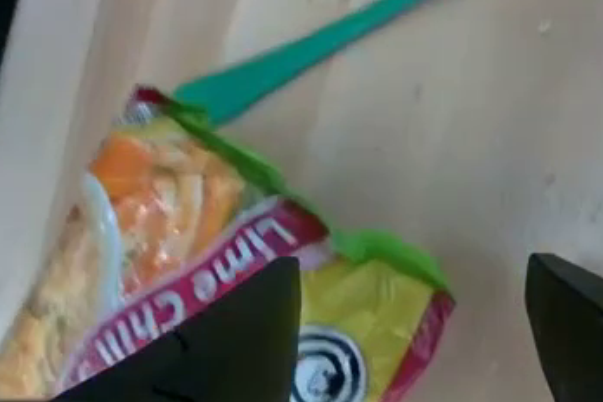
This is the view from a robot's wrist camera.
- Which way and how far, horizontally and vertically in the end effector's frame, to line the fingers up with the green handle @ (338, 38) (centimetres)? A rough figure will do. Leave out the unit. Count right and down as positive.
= (-2, -4)
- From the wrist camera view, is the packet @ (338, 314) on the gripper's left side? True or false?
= true
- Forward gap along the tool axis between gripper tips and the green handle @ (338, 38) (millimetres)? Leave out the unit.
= 80
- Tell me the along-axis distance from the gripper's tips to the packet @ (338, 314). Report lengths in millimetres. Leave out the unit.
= 8
